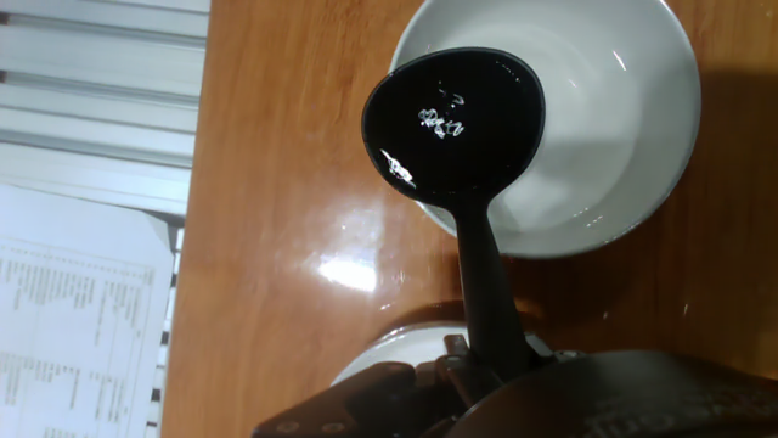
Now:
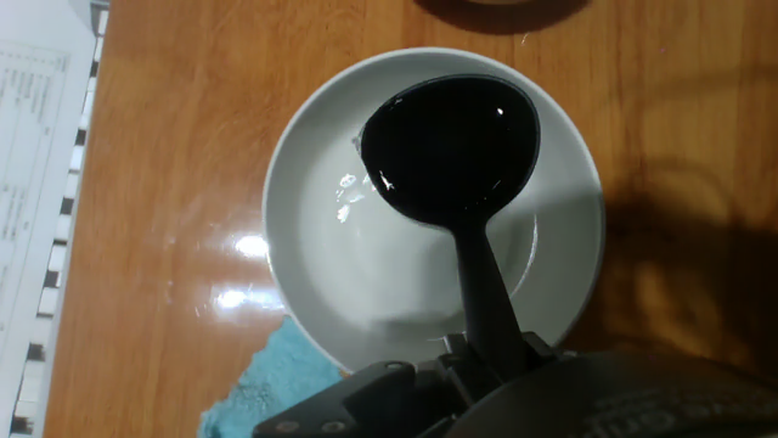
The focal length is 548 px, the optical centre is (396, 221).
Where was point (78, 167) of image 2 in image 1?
[164, 364]
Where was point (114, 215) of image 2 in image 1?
[193, 407]
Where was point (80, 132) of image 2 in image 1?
[165, 334]
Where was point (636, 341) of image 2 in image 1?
out of view
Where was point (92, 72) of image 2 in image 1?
[173, 283]
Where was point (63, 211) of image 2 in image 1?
[153, 400]
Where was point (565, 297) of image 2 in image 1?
out of view
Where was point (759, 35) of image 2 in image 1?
out of view
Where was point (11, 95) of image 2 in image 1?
[110, 304]
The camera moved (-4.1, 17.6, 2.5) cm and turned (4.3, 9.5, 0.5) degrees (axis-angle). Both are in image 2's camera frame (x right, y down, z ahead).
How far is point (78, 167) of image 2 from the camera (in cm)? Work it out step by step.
Match in image 1: (164, 364)
Lens distortion: small
With the camera's turn undone = (164, 364) rotated by (-4.3, -9.5, -0.5) degrees = (42, 427)
Parallax in y = 427 − 167 = 260 px
Pixels from centre = 427 − 221 = 206 px
Depth = (focal length × move down − pixels from centre × move ahead) ÷ parallax = (548 × 17.6 − 206 × 2.5) ÷ 260 = (9644.8 − 515) ÷ 260 = 9129.8 ÷ 260 = 35.1 cm
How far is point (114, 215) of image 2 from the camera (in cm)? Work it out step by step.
Match in image 1: (193, 407)
Lens distortion: small
With the camera's turn undone = (193, 407) rotated by (-4.3, -9.5, -0.5) degrees = (75, 474)
Parallax in y = 474 − 215 = 259 px
Pixels from centre = 474 − 221 = 253 px
Depth = (focal length × move down − pixels from centre × move ahead) ÷ parallax = (548 × 17.6 − 253 × 2.5) ÷ 259 = (9644.8 − 632.5) ÷ 259 = 9012.3 ÷ 259 = 34.8 cm
